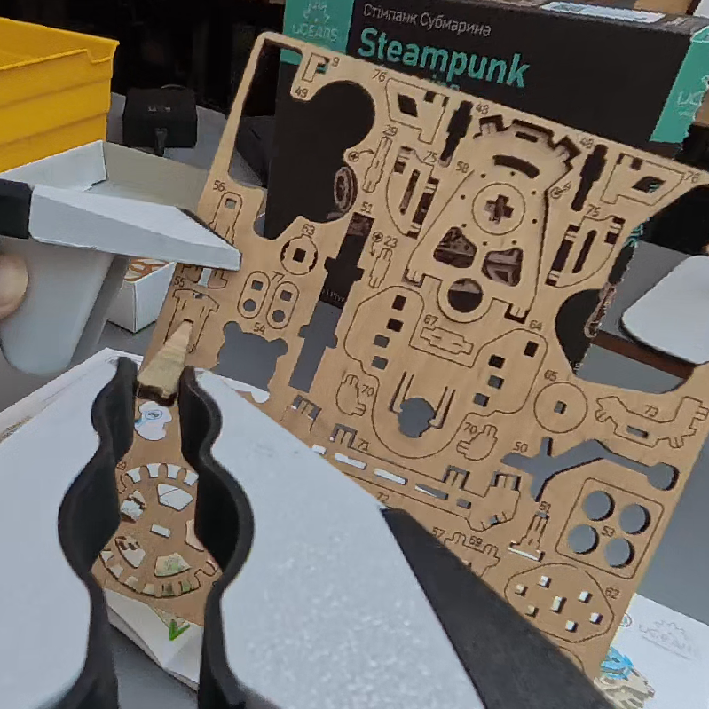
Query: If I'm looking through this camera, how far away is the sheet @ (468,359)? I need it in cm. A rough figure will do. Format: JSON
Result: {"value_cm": 23}
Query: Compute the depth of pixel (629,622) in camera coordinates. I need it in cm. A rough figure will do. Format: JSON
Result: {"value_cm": 29}
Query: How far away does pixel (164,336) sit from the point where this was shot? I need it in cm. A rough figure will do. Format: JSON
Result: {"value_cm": 23}
